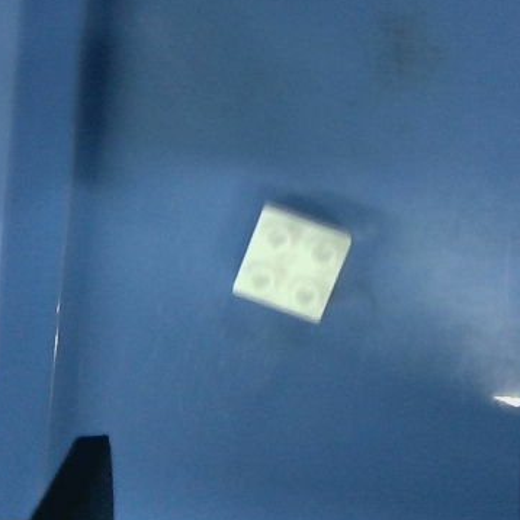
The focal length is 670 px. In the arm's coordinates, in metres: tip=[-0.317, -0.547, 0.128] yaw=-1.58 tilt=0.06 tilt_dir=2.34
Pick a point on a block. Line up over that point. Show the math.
Block: pixel (294, 262)
Going straight down, the gripper lands at: (311, 304)
Error right in the image ≈ -0.007 m
Error up in the image ≈ 0.018 m
Image right, in the arm's axes = (cos(yaw), sin(yaw)) = (cos(-1.58), sin(-1.58)) = (-0.009, -1.000)
Image up, in the arm's axes = (-sin(yaw), cos(yaw)) = (1.000, -0.009)
Move = error right × image right + error up × image up = -0.007 × (-0.009, -1.000) + 0.018 × (1.000, -0.009) = (0.018, 0.007) m
Target = tip + move = (-0.317, -0.547) + (0.018, 0.007) = (-0.299, -0.540) m
Length of the move = √(0.018² + 0.007²) = 0.019 m
Already lined up (within 0.02 m)? 0.019 < 0.02, so yes
